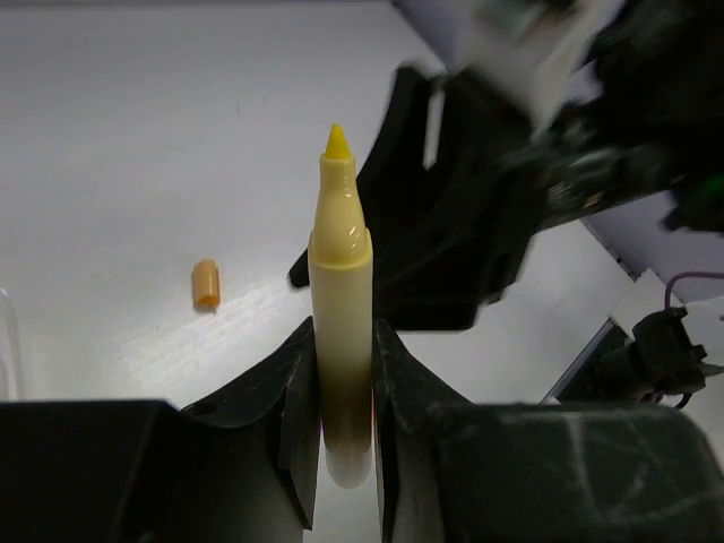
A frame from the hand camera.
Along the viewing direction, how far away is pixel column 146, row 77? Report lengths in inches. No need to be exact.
20
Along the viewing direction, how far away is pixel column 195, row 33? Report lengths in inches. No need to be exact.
23
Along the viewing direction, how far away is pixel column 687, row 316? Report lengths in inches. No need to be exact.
18
